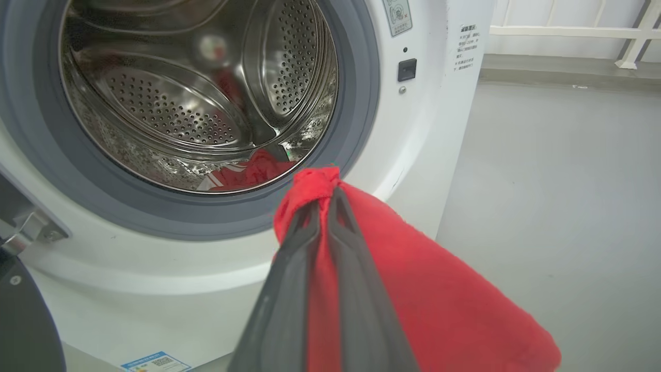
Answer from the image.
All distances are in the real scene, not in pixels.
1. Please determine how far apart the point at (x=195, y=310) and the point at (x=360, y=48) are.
0.411 m
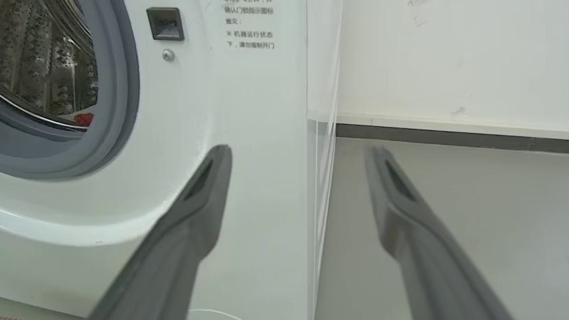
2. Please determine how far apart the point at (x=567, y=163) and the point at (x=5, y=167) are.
1.090 m
